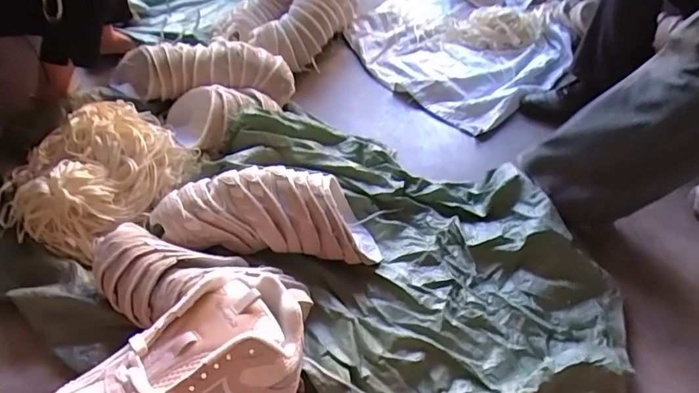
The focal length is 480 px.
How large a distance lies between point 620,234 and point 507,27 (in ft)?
2.604

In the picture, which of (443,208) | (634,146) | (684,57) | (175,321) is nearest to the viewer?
(175,321)

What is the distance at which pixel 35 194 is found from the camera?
2.971 ft

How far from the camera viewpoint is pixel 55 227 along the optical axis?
92.4 cm

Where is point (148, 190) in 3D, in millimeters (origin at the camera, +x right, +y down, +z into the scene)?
(-420, -13, 1008)

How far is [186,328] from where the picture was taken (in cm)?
38.6

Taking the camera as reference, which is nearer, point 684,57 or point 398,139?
point 684,57

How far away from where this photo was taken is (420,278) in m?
0.981

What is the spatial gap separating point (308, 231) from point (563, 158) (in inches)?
22.60

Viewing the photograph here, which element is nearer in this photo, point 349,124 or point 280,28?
point 280,28

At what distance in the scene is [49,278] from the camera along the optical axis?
91.3cm

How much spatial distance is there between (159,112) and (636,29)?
130.6 centimetres

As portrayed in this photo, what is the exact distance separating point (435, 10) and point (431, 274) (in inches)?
39.20

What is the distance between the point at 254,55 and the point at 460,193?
0.596 m

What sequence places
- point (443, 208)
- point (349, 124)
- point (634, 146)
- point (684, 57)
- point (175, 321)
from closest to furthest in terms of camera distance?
point (175, 321), point (684, 57), point (634, 146), point (443, 208), point (349, 124)

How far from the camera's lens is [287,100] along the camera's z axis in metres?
1.256

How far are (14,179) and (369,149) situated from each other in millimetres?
779

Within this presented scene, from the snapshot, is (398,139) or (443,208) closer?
(443,208)

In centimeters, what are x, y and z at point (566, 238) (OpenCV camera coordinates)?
(45.2, 8.7, 100.2)

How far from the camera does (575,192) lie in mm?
1050

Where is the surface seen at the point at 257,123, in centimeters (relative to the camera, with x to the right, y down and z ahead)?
(-21.2, -16.6, 110.3)

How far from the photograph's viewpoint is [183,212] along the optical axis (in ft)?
2.999

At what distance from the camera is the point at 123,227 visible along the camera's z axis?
34.68 inches
